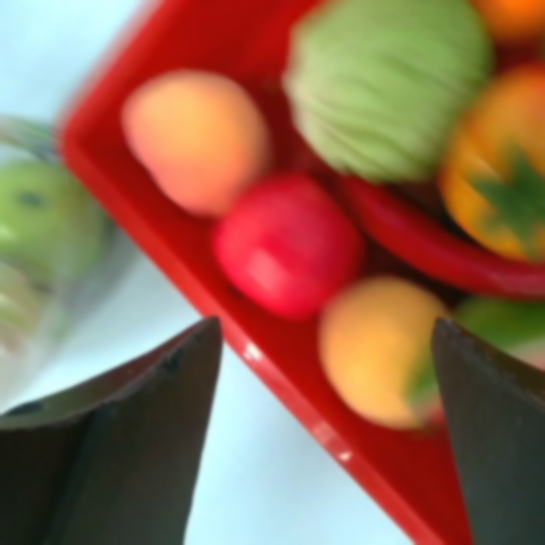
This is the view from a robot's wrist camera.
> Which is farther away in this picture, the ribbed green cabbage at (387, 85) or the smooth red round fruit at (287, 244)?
The smooth red round fruit.
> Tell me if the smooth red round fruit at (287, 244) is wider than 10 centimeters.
No.
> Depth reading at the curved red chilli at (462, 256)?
21.2 centimeters.
